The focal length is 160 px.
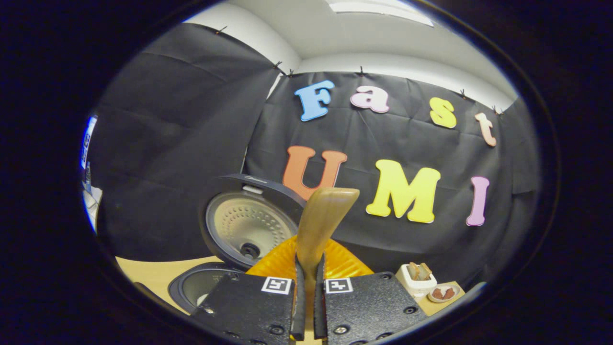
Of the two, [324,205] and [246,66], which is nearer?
[324,205]

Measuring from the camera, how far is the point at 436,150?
584mm

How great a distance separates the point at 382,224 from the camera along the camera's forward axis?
1.887 ft

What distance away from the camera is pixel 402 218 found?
56.4 centimetres

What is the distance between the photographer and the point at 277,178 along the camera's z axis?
80.2cm

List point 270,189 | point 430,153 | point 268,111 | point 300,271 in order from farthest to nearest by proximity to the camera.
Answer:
point 268,111, point 430,153, point 270,189, point 300,271

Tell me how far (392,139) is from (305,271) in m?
0.80

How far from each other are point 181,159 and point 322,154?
704 mm

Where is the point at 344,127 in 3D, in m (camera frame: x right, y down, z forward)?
(0.201, -0.296, 0.789)

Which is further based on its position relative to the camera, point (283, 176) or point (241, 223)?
point (283, 176)

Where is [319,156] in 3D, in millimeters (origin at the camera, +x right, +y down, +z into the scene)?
(61, -110, 784)

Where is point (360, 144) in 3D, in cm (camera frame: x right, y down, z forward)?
(27.2, -17.7, 74.1)

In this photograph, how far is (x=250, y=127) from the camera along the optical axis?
82.0 cm

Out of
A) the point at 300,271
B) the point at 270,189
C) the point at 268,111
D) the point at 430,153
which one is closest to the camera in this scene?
the point at 300,271

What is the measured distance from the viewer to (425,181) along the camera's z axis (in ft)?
1.89

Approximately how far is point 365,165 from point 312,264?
0.68 meters

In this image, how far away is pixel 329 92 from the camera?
0.87 m

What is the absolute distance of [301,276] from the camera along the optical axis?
3.26 inches

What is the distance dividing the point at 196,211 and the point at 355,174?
83.6cm

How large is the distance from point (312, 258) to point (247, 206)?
17.6cm

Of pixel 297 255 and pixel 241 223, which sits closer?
pixel 297 255

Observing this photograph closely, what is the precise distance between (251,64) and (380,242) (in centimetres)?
135.0

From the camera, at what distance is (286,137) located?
852 millimetres
